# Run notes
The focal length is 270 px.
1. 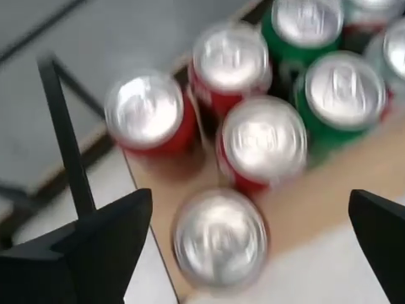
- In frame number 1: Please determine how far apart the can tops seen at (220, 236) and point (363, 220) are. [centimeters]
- 8.6 centimetres.
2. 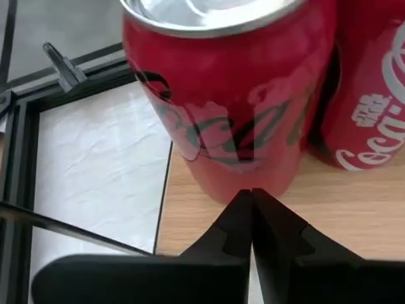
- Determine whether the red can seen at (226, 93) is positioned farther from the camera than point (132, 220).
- Nope.
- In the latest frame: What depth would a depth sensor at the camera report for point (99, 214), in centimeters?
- 22.3 centimetres.
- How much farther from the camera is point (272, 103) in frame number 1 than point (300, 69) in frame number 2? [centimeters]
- 10.5 centimetres.
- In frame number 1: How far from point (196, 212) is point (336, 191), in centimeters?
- 18.1 centimetres.
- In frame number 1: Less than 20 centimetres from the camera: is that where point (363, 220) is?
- Yep.
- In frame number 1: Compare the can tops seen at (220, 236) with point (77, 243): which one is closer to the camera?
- Point (77, 243).
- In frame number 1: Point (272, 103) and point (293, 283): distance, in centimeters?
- 21.7 centimetres.
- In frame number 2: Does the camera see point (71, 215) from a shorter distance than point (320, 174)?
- Nope.
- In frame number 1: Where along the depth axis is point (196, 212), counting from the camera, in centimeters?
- 16.5 centimetres.
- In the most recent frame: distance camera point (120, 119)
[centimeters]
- 26.7 centimetres.
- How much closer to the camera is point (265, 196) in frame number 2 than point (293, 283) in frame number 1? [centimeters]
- 19.9 centimetres.
